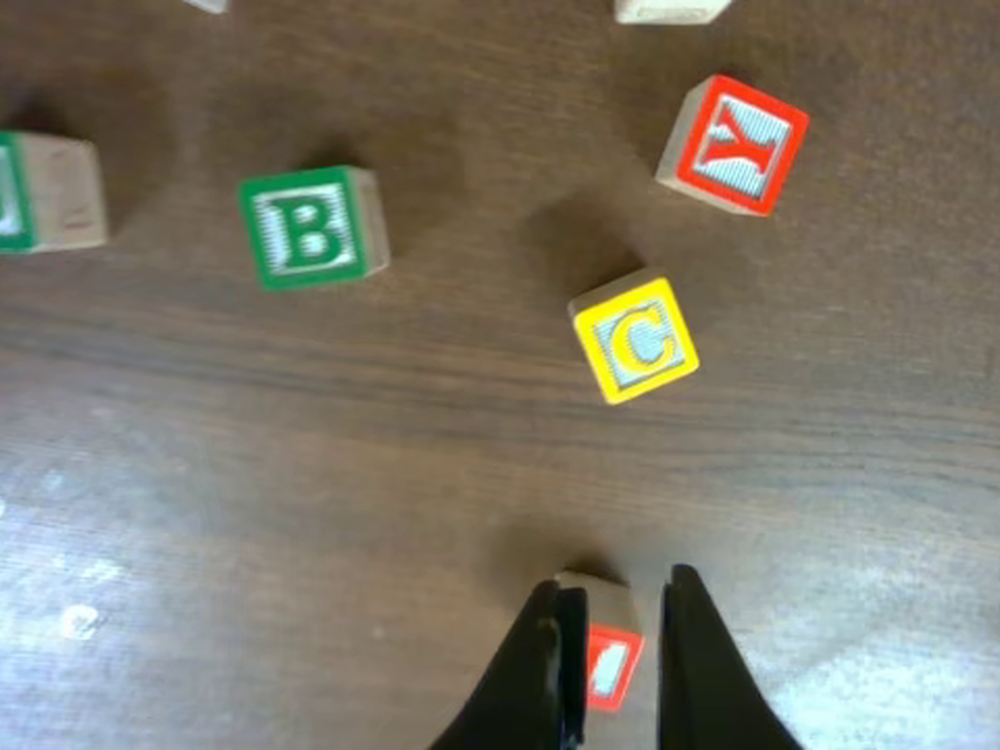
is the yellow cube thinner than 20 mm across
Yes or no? No.
